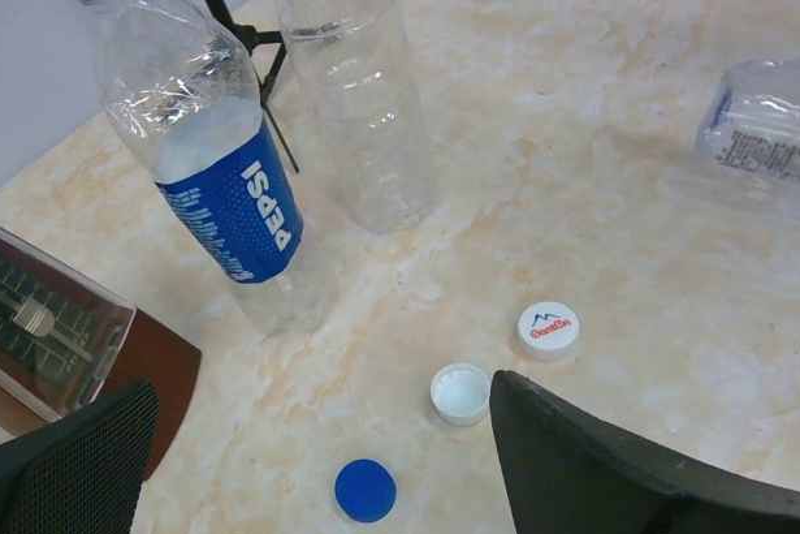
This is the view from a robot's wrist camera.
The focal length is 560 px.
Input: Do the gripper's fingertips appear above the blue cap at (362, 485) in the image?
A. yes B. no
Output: A
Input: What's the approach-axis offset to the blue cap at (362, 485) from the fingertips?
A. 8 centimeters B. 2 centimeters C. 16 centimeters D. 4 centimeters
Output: D
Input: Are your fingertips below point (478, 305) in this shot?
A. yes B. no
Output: A
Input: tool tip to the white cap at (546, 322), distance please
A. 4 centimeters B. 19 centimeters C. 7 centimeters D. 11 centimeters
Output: B
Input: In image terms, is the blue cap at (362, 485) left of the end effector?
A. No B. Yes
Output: A
